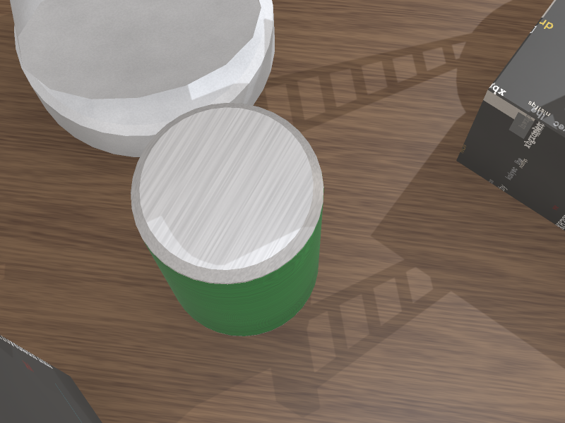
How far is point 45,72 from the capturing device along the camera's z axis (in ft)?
1.198

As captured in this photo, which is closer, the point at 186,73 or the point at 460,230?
the point at 186,73

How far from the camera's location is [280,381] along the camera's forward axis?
0.412 m

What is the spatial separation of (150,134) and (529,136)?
0.178 m

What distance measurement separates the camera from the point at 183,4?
13.62 inches

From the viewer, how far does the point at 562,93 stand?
369mm

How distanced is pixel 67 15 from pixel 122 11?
0.84 inches

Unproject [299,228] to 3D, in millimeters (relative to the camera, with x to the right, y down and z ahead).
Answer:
(6, 6, 321)

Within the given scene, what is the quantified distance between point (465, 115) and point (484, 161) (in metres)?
0.039

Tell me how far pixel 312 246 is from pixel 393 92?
15.0cm

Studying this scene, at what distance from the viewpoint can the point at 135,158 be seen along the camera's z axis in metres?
0.451

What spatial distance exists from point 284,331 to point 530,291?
122mm

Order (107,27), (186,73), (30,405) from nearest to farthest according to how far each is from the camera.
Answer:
1. (30,405)
2. (107,27)
3. (186,73)

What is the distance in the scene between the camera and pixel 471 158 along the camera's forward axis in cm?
43.4

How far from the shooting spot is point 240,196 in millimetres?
326

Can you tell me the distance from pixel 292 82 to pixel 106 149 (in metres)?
0.105

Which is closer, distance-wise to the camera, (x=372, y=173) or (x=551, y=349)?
(x=551, y=349)

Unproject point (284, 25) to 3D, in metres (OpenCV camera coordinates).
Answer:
(0.001, -0.103, 0.476)

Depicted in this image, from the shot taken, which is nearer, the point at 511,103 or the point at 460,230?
the point at 511,103

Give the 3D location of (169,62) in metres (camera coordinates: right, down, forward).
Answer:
(-0.050, -0.066, 0.384)

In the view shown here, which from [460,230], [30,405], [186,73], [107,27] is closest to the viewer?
[30,405]

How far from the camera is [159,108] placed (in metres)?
0.422

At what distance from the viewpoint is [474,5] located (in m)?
0.478
